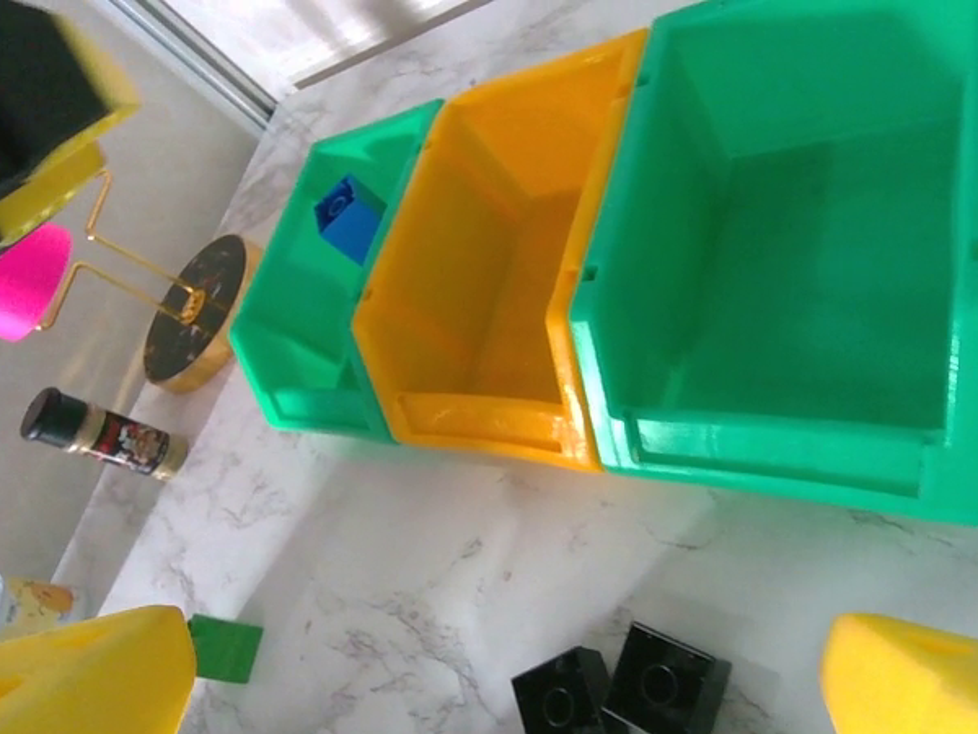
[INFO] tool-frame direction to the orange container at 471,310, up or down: down
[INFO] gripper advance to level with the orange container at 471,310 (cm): 27
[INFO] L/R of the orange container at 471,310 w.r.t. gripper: left
